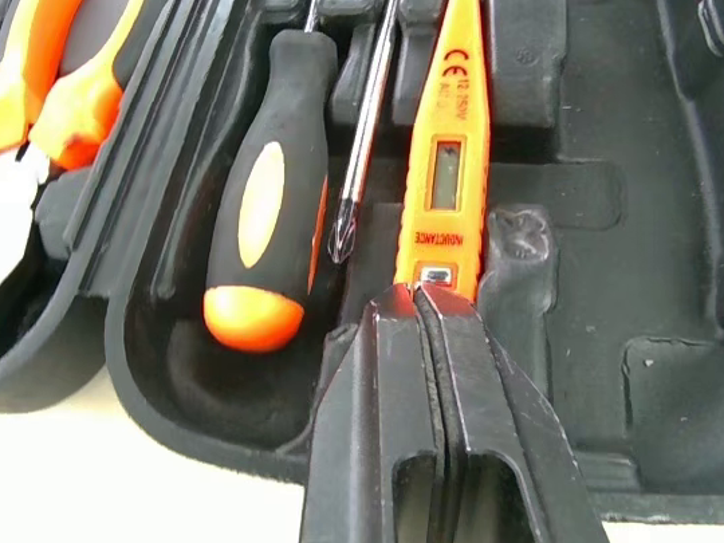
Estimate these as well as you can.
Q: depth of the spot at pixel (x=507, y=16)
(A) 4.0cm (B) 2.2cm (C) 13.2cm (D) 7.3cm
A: C
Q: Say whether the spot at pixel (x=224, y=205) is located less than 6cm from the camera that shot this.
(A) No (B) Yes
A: A
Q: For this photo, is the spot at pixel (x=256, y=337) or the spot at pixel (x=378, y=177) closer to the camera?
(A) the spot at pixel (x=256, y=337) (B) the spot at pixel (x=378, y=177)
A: A
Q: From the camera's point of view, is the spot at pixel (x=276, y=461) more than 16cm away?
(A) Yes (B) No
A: B
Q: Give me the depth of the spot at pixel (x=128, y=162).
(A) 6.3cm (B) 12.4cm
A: B
